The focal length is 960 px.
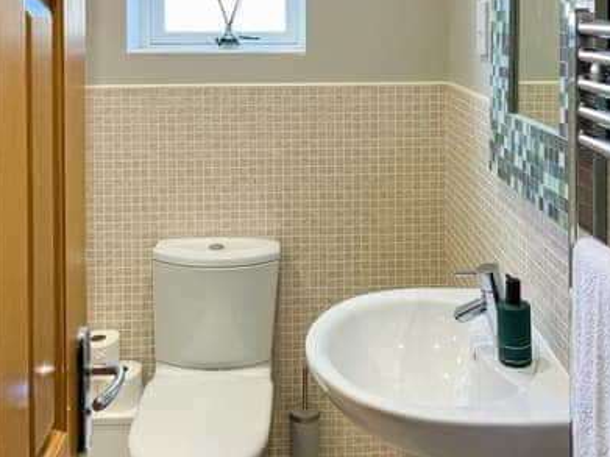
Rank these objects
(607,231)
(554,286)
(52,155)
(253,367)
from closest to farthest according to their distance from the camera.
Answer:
1. (52,155)
2. (607,231)
3. (554,286)
4. (253,367)

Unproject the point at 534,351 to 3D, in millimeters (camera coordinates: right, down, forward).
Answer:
(438, 235, 1808)

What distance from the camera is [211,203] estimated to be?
2.99 m

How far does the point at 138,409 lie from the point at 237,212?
2.23 ft

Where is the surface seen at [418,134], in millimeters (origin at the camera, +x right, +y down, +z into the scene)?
(357, -293, 2984)

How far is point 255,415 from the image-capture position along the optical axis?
2510 millimetres

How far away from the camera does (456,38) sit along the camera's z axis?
281 centimetres

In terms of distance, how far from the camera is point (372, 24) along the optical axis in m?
2.97

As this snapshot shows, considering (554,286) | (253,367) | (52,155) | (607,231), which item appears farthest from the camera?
(253,367)

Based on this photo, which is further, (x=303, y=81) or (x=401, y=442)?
(x=303, y=81)

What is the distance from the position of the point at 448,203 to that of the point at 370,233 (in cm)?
26

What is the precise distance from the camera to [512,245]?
2100mm

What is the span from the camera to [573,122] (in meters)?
1.26

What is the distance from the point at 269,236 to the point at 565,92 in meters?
1.55

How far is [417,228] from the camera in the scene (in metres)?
3.01

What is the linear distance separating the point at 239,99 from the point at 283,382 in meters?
0.91

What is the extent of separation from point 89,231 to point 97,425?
59 centimetres

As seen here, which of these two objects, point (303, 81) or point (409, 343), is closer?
point (409, 343)

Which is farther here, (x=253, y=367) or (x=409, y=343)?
(x=253, y=367)

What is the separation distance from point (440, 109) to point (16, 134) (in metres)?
2.19

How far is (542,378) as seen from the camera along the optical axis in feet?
5.57

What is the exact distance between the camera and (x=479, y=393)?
1.78 meters

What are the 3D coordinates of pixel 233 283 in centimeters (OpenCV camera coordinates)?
(-21, 16, 281)
